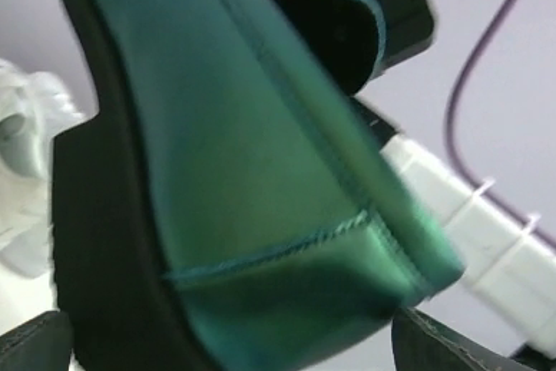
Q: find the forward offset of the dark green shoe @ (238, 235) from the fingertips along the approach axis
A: 1.5 cm.
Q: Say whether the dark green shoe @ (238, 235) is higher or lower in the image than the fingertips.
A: Higher.
